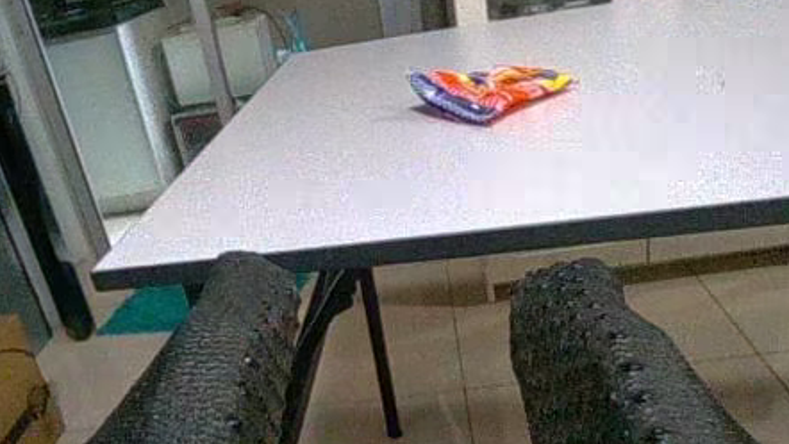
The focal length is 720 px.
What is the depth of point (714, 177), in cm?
44.0
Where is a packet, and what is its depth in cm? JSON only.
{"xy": [486, 88], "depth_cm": 63.3}
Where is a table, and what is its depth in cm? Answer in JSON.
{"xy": [711, 115], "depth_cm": 53.6}
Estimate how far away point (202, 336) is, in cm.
7.8
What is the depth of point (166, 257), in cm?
48.8
